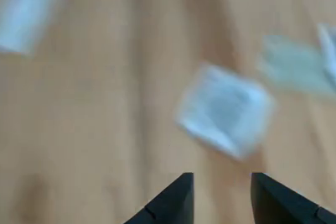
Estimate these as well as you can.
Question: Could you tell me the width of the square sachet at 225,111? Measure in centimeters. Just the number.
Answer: 6.5

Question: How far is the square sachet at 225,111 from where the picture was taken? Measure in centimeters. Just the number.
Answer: 20.0

